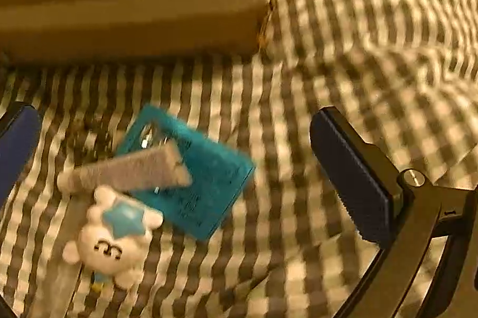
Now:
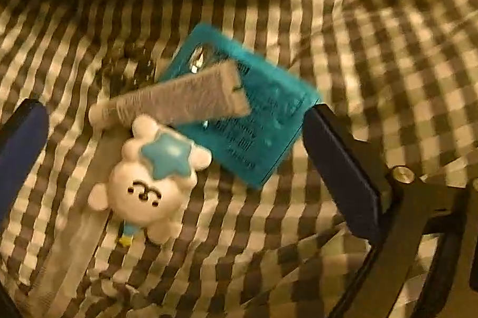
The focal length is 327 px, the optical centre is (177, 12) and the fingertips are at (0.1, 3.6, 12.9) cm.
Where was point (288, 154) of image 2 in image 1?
[228, 213]
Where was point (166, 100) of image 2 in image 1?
[120, 173]
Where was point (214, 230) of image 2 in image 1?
[170, 275]
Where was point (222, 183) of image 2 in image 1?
[175, 237]
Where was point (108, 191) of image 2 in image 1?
[78, 247]
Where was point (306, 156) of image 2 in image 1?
[243, 214]
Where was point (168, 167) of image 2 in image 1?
[126, 228]
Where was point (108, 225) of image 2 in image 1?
[81, 275]
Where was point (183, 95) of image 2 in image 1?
[134, 170]
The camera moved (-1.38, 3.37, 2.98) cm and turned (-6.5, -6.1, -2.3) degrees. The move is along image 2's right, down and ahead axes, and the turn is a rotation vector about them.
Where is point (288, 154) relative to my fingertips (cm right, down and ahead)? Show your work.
Match in image 1: (228, 213)
Lens distortion: too large to triangulate
Depth by eye ≈ 16.8 cm
Right of the camera ≈ 6.4 cm
Down from the camera ≈ 8.3 cm
Offset = (right, down, depth) - fingertips = (6.4, 8.3, 16.8) - (0.1, 3.6, 12.9) = (6.3, 4.7, 3.9) cm
Between the fingers? no
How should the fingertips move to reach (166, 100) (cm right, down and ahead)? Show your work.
Match in image 1: (120, 173)
Lens distortion: too large to triangulate
Depth by eye ≈ 18.8 cm
Right of the camera ≈ -0.7 cm
Down from the camera ≈ 5.3 cm
Offset = (right, down, depth) - fingertips = (-0.7, 5.3, 18.8) - (0.1, 3.6, 12.9) = (-0.8, 1.7, 5.9) cm
Between the fingers? no
